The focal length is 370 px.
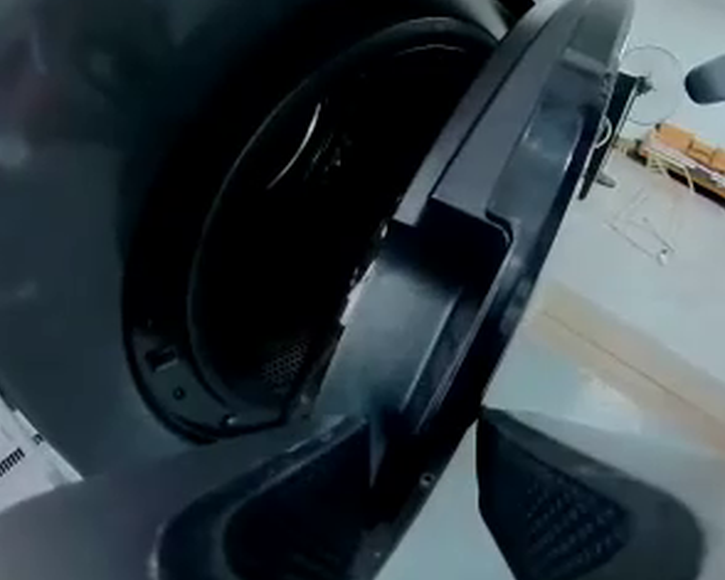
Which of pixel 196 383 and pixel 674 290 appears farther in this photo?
pixel 674 290

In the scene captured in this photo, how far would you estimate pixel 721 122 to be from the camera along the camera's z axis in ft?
11.068

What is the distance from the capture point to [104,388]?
18.3 cm

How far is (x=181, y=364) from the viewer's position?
21.9 cm

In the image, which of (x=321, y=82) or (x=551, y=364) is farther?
(x=551, y=364)

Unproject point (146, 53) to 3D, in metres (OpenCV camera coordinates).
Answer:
(-0.077, -0.078, 0.106)

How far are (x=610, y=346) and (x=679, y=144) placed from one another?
5.232 metres

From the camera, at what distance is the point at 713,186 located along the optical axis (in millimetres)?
3490

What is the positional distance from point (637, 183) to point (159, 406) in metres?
4.326

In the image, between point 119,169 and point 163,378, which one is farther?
point 163,378

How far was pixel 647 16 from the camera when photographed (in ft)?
10.518

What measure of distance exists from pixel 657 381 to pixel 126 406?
1.390 m

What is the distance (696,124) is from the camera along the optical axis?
3.681 m

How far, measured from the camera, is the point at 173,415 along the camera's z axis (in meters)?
0.238

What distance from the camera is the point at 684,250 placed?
2.172m

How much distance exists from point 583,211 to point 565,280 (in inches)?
42.23

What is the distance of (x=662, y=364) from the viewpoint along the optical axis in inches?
44.23

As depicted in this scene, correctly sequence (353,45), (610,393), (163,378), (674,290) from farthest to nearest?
(674,290) → (610,393) → (163,378) → (353,45)

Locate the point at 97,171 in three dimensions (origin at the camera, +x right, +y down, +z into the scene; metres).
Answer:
(-0.100, -0.040, 0.122)

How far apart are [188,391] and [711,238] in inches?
155.31

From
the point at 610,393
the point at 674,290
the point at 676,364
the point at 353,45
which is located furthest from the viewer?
the point at 674,290

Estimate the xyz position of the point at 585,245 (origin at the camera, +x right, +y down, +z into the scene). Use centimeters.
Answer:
(133.8, -24.3, 198.2)

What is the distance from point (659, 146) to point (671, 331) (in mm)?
4347
